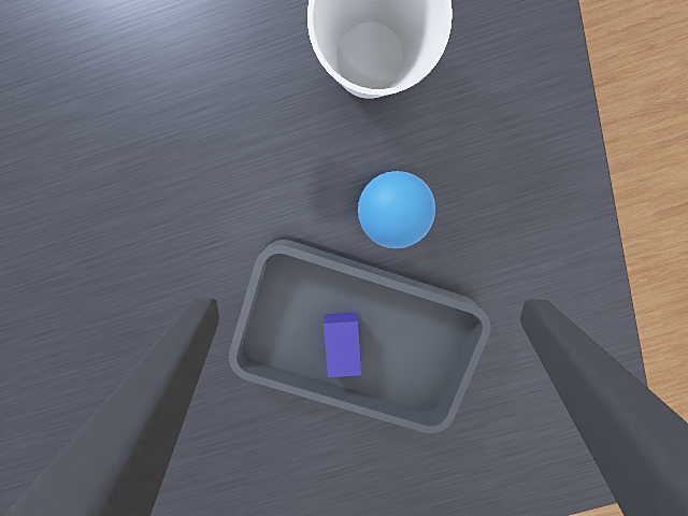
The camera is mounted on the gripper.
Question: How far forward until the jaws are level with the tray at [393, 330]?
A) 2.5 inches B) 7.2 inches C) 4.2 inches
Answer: B)

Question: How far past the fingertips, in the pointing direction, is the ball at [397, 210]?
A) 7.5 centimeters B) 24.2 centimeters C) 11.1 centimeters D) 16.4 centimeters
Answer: D)

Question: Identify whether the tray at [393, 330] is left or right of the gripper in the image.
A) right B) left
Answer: A)

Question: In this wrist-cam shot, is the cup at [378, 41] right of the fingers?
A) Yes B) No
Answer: A)

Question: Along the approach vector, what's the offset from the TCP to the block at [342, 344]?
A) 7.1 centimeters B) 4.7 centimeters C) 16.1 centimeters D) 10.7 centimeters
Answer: C)

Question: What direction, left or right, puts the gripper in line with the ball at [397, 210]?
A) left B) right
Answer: B)

